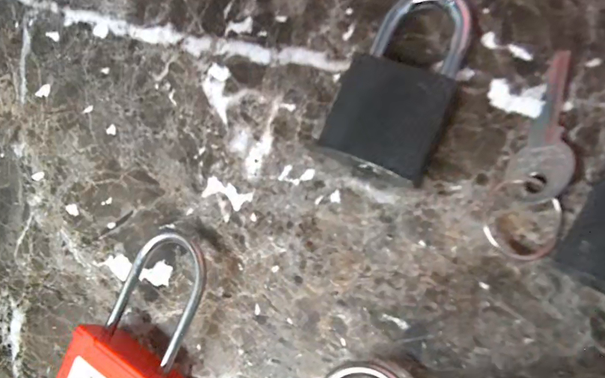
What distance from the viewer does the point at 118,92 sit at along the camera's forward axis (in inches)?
8.17

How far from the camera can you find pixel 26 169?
219 mm

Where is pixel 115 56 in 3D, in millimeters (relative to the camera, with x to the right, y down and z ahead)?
(-75, -47, 213)

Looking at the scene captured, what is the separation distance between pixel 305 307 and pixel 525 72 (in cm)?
8.7

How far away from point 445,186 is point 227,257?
7.3 cm

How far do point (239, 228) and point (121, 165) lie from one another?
59 mm

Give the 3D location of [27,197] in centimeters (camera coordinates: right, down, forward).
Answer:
(-11.8, 0.4, 21.4)

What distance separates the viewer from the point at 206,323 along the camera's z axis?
6.58 inches

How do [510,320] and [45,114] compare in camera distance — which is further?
[45,114]

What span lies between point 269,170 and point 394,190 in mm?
43

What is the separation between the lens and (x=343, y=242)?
156 millimetres

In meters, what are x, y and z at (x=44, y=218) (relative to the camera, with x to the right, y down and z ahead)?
(-0.108, 0.013, 0.207)

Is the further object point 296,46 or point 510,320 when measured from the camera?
point 296,46

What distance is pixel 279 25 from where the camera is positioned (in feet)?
0.607

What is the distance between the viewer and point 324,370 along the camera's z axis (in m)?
0.147

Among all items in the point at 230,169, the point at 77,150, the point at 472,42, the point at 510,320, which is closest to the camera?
the point at 510,320

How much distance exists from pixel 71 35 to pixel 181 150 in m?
0.081

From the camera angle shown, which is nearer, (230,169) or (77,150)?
(230,169)

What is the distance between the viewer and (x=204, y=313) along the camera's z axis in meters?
0.169

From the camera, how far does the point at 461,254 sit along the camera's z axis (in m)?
0.142

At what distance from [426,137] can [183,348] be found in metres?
0.101

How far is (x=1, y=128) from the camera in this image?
231 millimetres

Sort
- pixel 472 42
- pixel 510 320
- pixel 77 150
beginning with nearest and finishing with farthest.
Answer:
pixel 510 320 → pixel 472 42 → pixel 77 150
